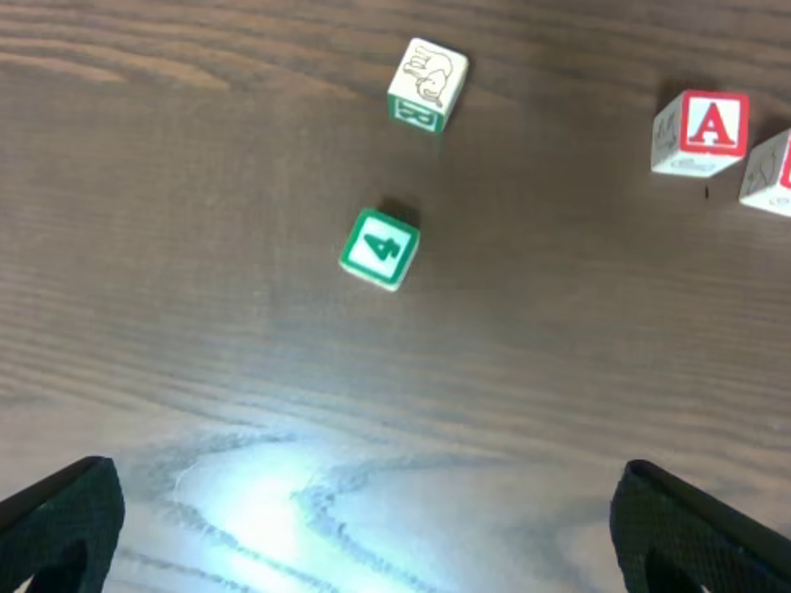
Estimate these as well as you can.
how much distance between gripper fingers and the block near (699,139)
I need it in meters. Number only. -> 0.239
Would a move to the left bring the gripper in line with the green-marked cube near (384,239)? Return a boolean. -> false
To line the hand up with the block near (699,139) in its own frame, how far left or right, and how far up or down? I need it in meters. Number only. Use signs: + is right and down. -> 0.155, -0.030
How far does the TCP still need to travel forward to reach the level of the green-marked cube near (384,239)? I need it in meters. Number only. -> 0.166
